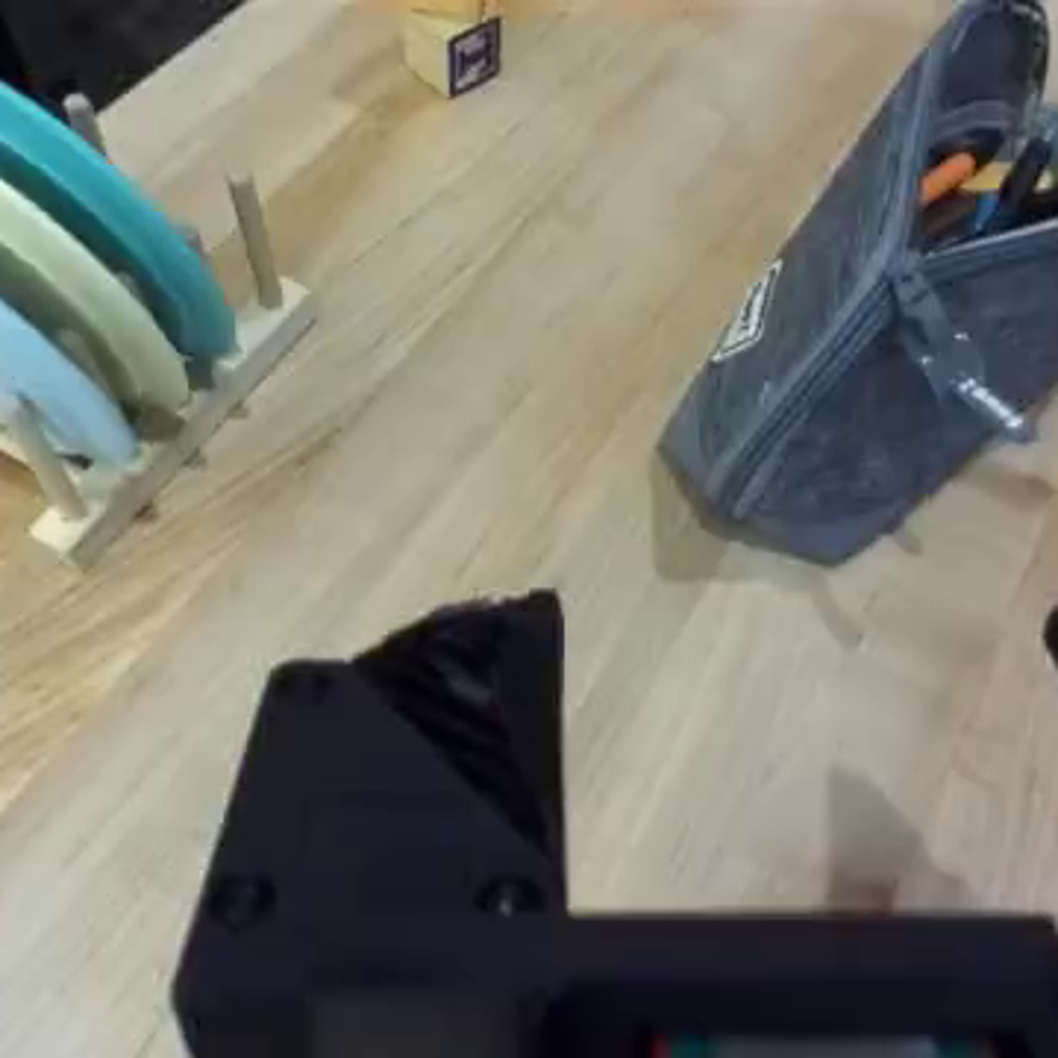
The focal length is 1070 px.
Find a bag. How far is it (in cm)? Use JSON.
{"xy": [900, 342], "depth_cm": 31.2}
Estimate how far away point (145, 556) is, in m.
0.343
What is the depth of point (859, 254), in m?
0.310
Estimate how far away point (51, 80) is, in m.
1.660
